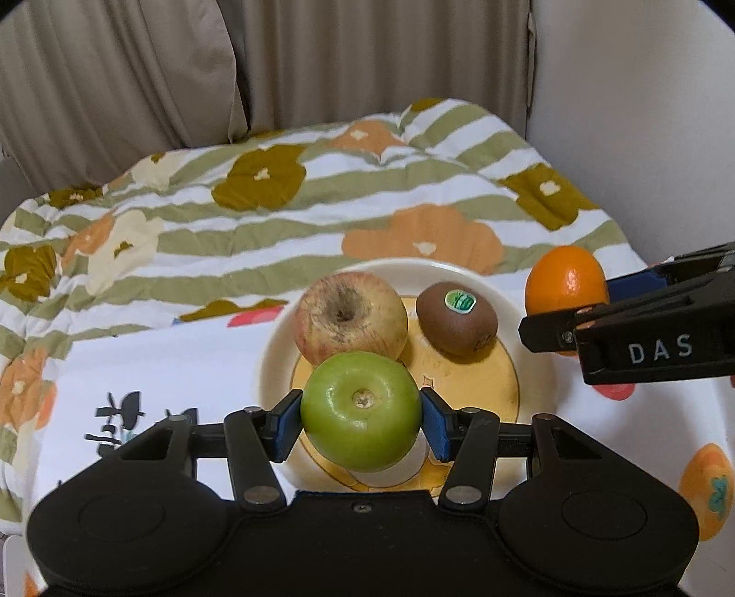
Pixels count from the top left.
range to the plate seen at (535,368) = 0.21 m
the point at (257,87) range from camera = 0.87 m
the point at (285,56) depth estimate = 0.85 m
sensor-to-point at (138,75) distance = 0.74 m
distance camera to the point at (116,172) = 1.02 m
